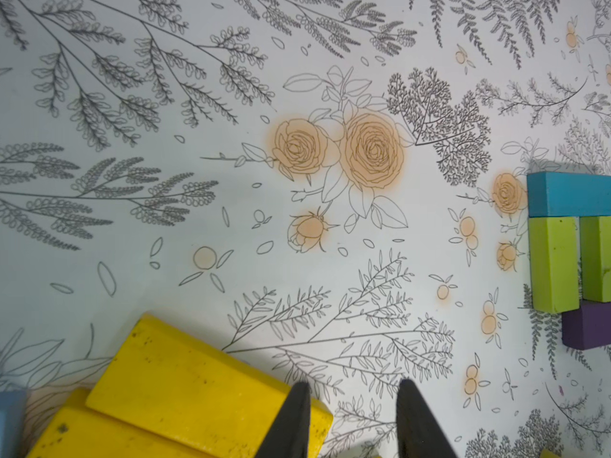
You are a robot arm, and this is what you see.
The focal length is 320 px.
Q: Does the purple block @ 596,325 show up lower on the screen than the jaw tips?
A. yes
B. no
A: B.
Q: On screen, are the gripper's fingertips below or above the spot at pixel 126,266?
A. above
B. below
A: B.
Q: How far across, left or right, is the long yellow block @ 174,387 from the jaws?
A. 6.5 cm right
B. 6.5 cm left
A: B.
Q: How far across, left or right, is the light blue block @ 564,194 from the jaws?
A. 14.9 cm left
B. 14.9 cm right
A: B.
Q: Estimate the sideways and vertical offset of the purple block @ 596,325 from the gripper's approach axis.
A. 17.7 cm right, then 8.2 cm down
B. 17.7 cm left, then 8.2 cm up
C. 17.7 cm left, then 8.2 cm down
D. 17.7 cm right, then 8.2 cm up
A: A.
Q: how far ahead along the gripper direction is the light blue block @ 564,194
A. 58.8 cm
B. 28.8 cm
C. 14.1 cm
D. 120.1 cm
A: C.
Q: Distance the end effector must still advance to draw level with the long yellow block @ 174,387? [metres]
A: 0.017 m
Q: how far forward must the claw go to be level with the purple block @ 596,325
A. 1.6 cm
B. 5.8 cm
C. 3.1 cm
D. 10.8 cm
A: D.
